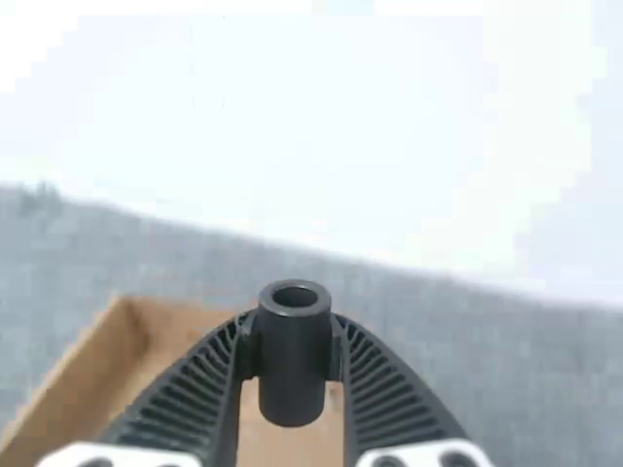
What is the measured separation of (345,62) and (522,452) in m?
0.29

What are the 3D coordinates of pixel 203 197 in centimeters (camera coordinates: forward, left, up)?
(43.2, 10.1, 3.2)

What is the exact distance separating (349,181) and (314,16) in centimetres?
13.4

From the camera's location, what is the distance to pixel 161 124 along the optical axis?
392 mm

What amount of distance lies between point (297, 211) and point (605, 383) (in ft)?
0.93

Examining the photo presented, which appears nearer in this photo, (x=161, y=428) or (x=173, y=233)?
(x=161, y=428)

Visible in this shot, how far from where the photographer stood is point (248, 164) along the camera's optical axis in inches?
15.58

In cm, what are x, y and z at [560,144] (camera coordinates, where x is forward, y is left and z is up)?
(31.4, -17.9, 6.0)

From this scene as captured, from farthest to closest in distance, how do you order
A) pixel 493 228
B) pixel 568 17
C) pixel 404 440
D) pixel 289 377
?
pixel 493 228
pixel 568 17
pixel 289 377
pixel 404 440

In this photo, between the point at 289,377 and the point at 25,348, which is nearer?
the point at 289,377

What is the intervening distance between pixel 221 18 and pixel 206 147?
0.370 ft

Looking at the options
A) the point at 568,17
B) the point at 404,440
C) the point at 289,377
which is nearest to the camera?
the point at 404,440

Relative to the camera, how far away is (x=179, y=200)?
1.454 ft

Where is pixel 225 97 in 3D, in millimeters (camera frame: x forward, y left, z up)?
(359, 66, 107)

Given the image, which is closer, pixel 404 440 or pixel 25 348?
pixel 404 440

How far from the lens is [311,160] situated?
37.7 centimetres

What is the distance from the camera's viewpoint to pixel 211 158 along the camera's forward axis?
40.1cm

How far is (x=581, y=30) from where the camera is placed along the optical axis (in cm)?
26.8

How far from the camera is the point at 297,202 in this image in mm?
410

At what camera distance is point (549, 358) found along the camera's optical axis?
0.34 meters

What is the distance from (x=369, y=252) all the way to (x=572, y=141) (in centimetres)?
18.9

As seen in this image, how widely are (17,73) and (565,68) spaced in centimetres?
44.2

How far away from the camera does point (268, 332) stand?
0.11 meters
